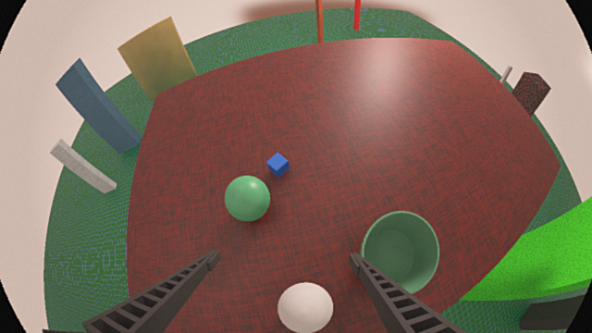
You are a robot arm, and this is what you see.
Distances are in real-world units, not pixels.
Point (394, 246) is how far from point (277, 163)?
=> Around 8.7 in.
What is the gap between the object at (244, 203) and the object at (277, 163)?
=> Around 1.2 in.
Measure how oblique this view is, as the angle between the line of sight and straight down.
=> Around 31 deg.
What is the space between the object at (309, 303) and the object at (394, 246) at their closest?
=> Around 1.9 in.
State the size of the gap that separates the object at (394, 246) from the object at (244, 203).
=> Around 5.4 in.
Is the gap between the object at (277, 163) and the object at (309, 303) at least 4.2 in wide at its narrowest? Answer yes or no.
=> Yes.
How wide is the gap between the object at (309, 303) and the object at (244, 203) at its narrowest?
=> Around 4.1 in.
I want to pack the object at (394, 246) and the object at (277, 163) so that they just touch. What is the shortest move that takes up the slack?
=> Around 6.4 in.
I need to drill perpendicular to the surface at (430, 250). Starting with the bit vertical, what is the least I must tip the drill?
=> Around 82 deg.
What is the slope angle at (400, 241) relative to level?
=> Around 0 deg.
